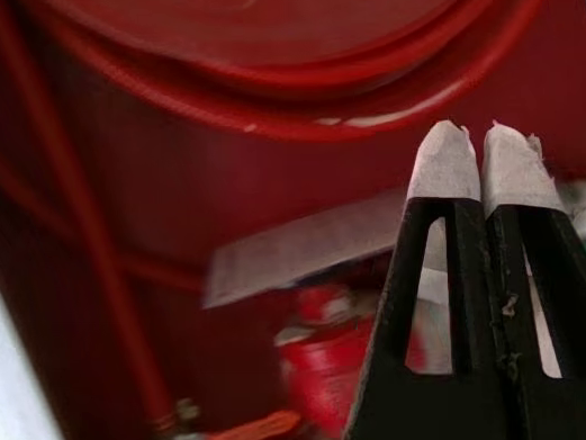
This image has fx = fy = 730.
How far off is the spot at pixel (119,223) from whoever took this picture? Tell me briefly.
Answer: The depth of the spot at pixel (119,223) is 62.0 cm.
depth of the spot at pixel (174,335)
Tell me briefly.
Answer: The depth of the spot at pixel (174,335) is 63.2 cm.
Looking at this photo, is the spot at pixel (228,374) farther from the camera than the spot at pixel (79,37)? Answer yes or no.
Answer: yes
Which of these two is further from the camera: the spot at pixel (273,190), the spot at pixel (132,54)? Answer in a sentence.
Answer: In terms of distance to the camera, between the spot at pixel (273,190) and the spot at pixel (132,54) the larger belongs to the spot at pixel (273,190).
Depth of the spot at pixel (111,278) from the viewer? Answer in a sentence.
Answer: Looking through the camera, the spot at pixel (111,278) is about 58.9 cm away.
